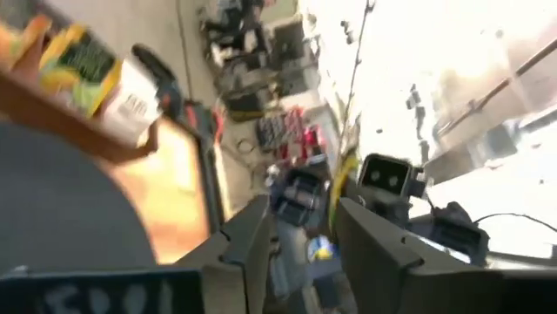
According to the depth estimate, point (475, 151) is nine feet from the camera.
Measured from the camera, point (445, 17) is ten feet away.
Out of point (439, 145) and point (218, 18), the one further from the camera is point (218, 18).
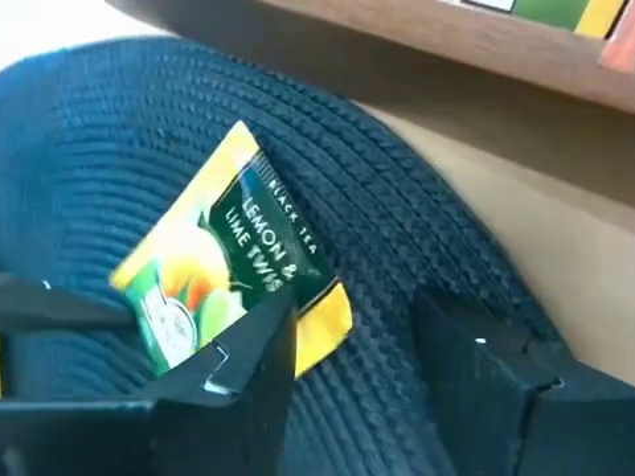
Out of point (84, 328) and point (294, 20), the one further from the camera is point (84, 328).
